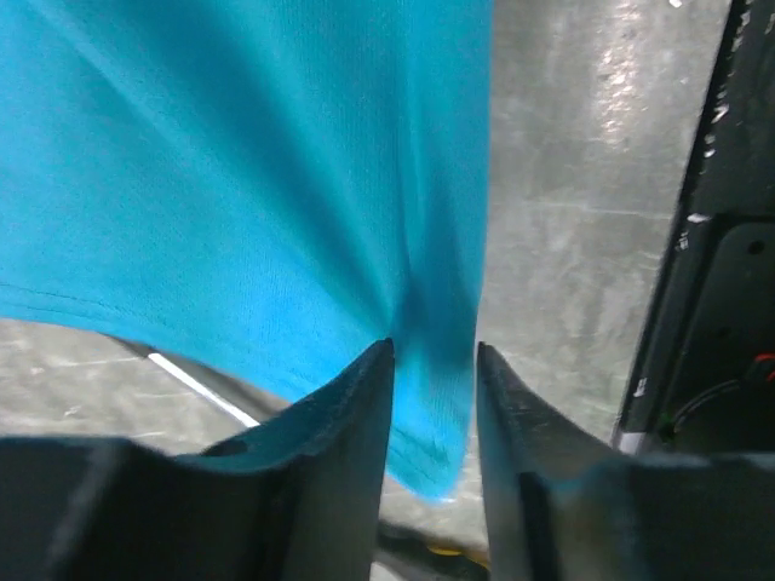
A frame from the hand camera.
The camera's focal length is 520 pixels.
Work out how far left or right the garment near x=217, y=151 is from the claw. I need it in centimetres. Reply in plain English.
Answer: Approximately 7.3 centimetres to the left.
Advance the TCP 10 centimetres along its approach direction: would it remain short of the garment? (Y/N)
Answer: N
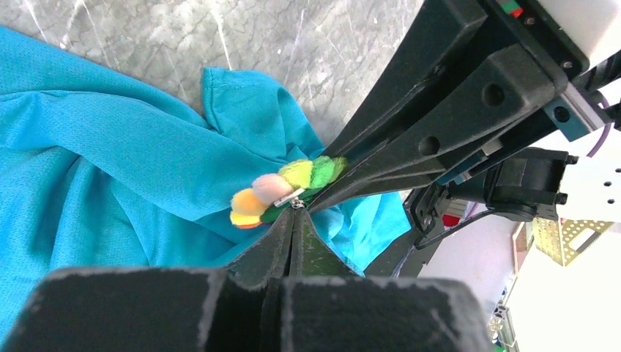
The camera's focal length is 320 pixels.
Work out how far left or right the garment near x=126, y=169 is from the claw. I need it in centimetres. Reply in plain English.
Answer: Approximately 9.0 centimetres to the left.
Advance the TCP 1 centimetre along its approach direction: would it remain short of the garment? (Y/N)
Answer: Y
